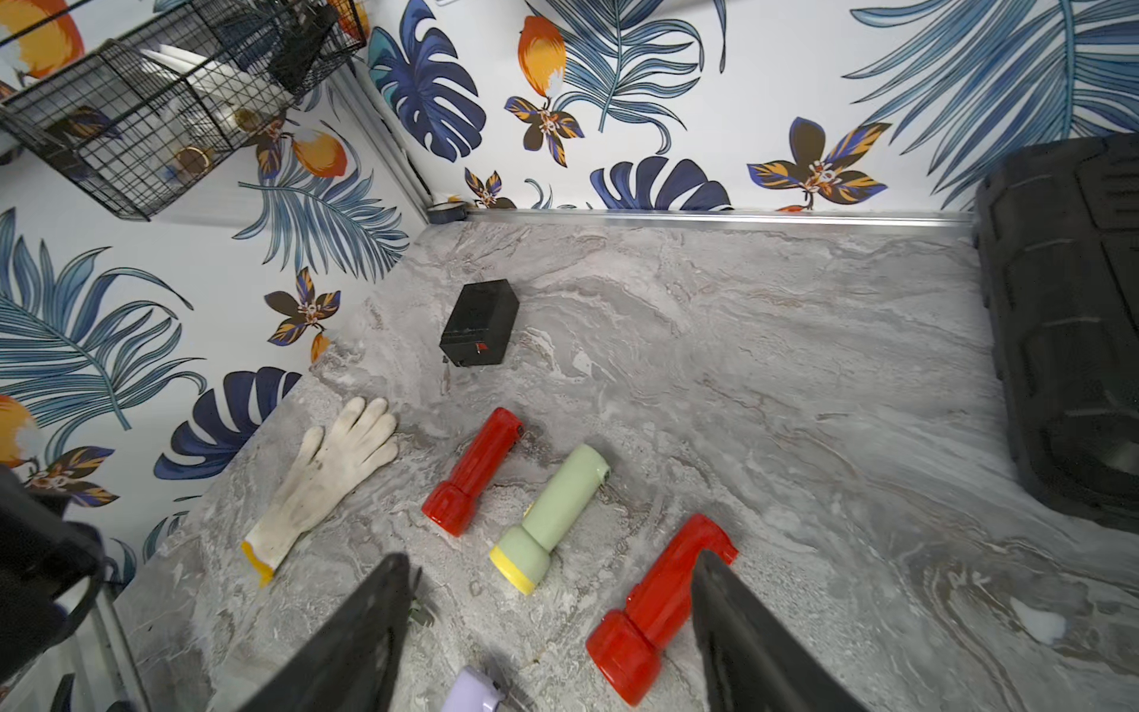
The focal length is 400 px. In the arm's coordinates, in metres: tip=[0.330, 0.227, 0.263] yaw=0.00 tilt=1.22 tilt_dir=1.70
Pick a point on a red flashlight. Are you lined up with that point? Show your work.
Red flashlight: pixel (635, 631)
Spot straight below the gripper: (677, 680)
Offset right in the image ≈ -0.019 m
Offset up in the image ≈ 0.021 m
Image right, in the arm's axes = (cos(yaw), sin(yaw)) = (cos(0.00), sin(0.00)) = (1.000, 0.000)
Image up, in the arm's axes = (-sin(yaw), cos(yaw)) = (0.000, 1.000)
Move = offset right * image right + offset up * image up = -0.019 * (1.000, 0.000) + 0.021 * (0.000, 1.000) = (-0.019, 0.021) m
Goal = tip + move = (0.330, 0.227) + (-0.019, 0.021) = (0.311, 0.248) m
Distance to move = sqrt((-0.019)^2 + 0.021^2) = 0.028 m
Lined up (within 0.02 m)? 0.028 >= 0.02, so no
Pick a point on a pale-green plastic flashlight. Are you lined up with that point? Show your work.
Pale-green plastic flashlight: pixel (528, 542)
Spot straight below the gripper: (677, 680)
Offset right in the image ≈ -0.097 m
Offset up in the image ≈ 0.081 m
Image right, in the arm's axes = (cos(yaw), sin(yaw)) = (cos(0.00), sin(0.00)) = (1.000, 0.000)
Image up, in the arm's axes = (-sin(yaw), cos(yaw)) = (0.000, 1.000)
Move = offset right * image right + offset up * image up = -0.097 * (1.000, 0.000) + 0.081 * (0.000, 1.000) = (-0.097, 0.081) m
Goal = tip + move = (0.330, 0.227) + (-0.097, 0.081) = (0.233, 0.308) m
Distance to move = sqrt((-0.097)^2 + 0.081^2) = 0.126 m
Lined up (within 0.02 m)? 0.126 >= 0.02, so no
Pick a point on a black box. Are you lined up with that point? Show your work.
Black box: pixel (476, 334)
Spot straight below the gripper: (677, 680)
Offset right in the image ≈ -0.169 m
Offset up in the image ≈ 0.308 m
Image right, in the arm's axes = (cos(yaw), sin(yaw)) = (cos(0.00), sin(0.00)) = (1.000, 0.000)
Image up, in the arm's axes = (-sin(yaw), cos(yaw)) = (0.000, 1.000)
Move = offset right * image right + offset up * image up = -0.169 * (1.000, 0.000) + 0.308 * (0.000, 1.000) = (-0.169, 0.308) m
Goal = tip + move = (0.330, 0.227) + (-0.169, 0.308) = (0.161, 0.535) m
Distance to move = sqrt((-0.169)^2 + 0.308^2) = 0.351 m
Lined up (within 0.02 m)? 0.351 >= 0.02, so no
